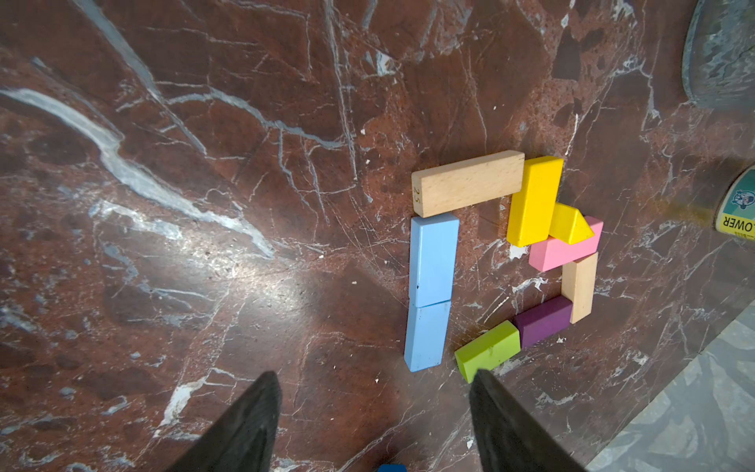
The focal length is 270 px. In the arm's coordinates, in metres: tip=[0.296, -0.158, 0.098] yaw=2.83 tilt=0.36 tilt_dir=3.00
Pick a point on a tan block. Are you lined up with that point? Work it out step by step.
Tan block: pixel (468, 184)
Going straight down, the gripper lands at: (328, 263)
Error right in the image ≈ 0.088 m
Error up in the image ≈ 0.045 m
Image right, in the arm's axes = (cos(yaw), sin(yaw)) = (cos(2.83), sin(2.83)) = (-0.952, 0.307)
Image up, in the arm's axes = (-sin(yaw), cos(yaw)) = (-0.307, -0.952)
Move = error right × image right + error up × image up = 0.088 × (-0.952, 0.307) + 0.045 × (-0.307, -0.952) = (-0.098, -0.016) m
Goal = tip + move = (0.296, -0.158) + (-0.098, -0.016) = (0.198, -0.174) m
Distance to move = √((-0.098)² + (-0.016)²) = 0.099 m
Lined up (within 0.02 m)? 0.099 ≥ 0.02, so no
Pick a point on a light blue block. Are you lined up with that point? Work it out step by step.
Light blue block: pixel (433, 258)
Going straight down, the gripper lands at: (328, 263)
Error right in the image ≈ 0.069 m
Error up in the image ≈ -0.001 m
Image right, in the arm's axes = (cos(yaw), sin(yaw)) = (cos(2.83), sin(2.83)) = (-0.952, 0.307)
Image up, in the arm's axes = (-sin(yaw), cos(yaw)) = (-0.307, -0.952)
Move = error right × image right + error up × image up = 0.069 × (-0.952, 0.307) + (-0.001) × (-0.307, -0.952) = (-0.065, 0.022) m
Goal = tip + move = (0.296, -0.158) + (-0.065, 0.022) = (0.231, -0.136) m
Distance to move = √((-0.065)² + 0.022²) = 0.069 m
Lined up (within 0.02 m)? 0.069 ≥ 0.02, so no
